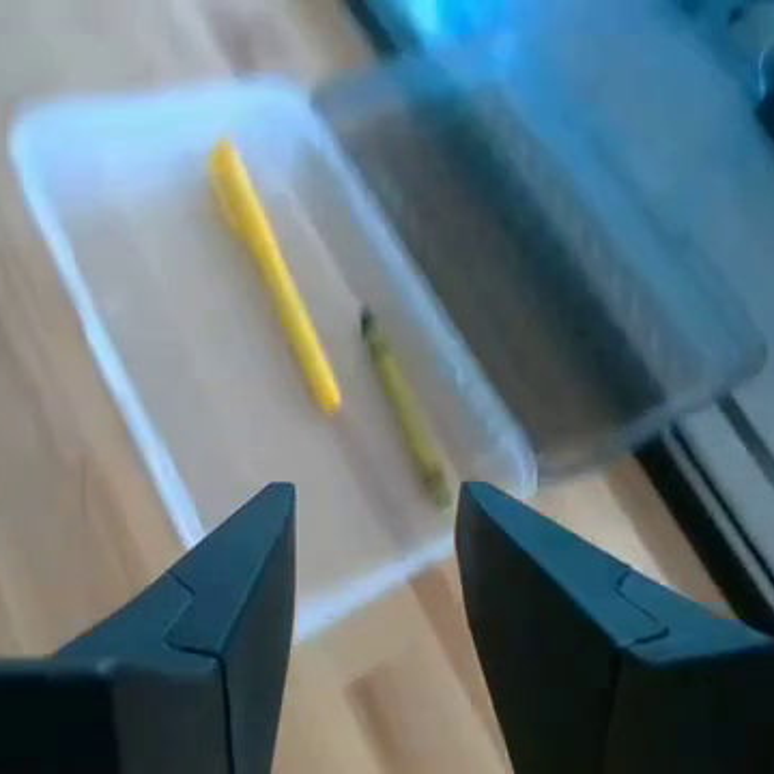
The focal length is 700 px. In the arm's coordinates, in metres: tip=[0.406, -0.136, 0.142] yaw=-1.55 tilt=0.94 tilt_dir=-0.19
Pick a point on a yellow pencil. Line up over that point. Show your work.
Yellow pencil: at (271, 274)
Spot straight below the gripper: (221, 666)
Offset right in the image ~ 0.009 m
Offset up in the image ~ 0.158 m
Image right, in the arm's axes = (cos(yaw), sin(yaw)) = (cos(-1.55), sin(-1.55)) = (0.021, -1.000)
Image up, in the arm's axes = (-sin(yaw), cos(yaw)) = (1.000, 0.021)
Move = offset right * image right + offset up * image up = 0.009 * (0.021, -1.000) + 0.158 * (1.000, 0.021) = (0.158, -0.006) m
New position = tip + move = (0.406, -0.136) + (0.158, -0.006) = (0.564, -0.142) m
Length of the move = sqrt(0.158**2 + (-0.006)**2) = 0.158 m
Lined up already (within 0.02 m)? 0.158 >= 0.02, so no
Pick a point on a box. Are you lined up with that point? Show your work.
Box: at (149, 323)
Spot straight below the gripper: (221, 666)
Offset right in the image ~ -0.038 m
Offset up in the image ~ 0.126 m
Image right, in the arm's axes = (cos(yaw), sin(yaw)) = (cos(-1.55), sin(-1.55)) = (0.021, -1.000)
Image up, in the arm's axes = (-sin(yaw), cos(yaw)) = (1.000, 0.021)
Move = offset right * image right + offset up * image up = -0.038 * (0.021, -1.000) + 0.126 * (1.000, 0.021) = (0.125, 0.041) m
New position = tip + move = (0.406, -0.136) + (0.125, 0.041) = (0.531, -0.095) m
Length of the move = sqrt(0.125**2 + 0.041**2) = 0.132 m
Lined up (within 0.02 m)? 0.132 >= 0.02, so no
